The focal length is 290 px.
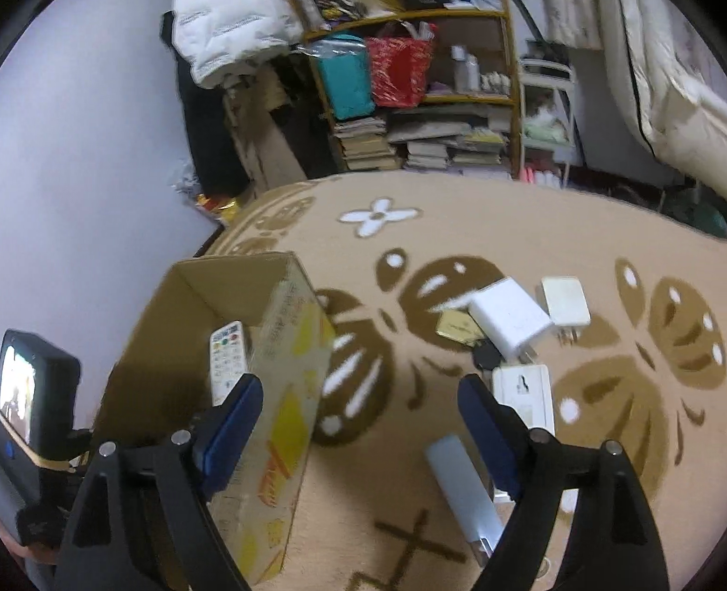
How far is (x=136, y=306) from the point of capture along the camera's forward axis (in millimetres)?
901

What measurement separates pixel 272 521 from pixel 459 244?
0.33 m

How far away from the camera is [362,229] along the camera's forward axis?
0.37 metres

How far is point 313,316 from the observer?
22.6cm

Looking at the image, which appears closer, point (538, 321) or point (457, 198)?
point (538, 321)

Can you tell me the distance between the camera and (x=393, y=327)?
0.891 feet

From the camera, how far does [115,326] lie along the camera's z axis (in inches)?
31.97

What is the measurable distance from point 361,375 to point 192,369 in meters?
0.18

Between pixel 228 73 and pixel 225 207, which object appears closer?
pixel 228 73

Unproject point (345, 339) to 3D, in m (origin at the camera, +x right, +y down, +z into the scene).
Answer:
(-0.017, 0.042, 0.272)

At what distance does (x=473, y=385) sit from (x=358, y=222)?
32.0 centimetres

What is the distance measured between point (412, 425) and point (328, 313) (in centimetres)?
14.1

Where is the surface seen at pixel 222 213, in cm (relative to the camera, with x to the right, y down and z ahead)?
(-58.3, -34.1, 105.7)

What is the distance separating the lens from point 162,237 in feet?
3.16

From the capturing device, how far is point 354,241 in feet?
1.18

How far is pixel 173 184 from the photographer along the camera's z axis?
891mm

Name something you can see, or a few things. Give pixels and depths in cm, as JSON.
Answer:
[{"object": "white wall-socket adapter", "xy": [523, 391], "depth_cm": 19.0}, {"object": "gold-coloured tag", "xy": [455, 323], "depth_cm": 25.7}, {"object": "white charger block", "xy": [507, 322], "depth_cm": 21.6}, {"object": "rug", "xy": [454, 224], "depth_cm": 34.3}]

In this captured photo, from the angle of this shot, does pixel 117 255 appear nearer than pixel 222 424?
No
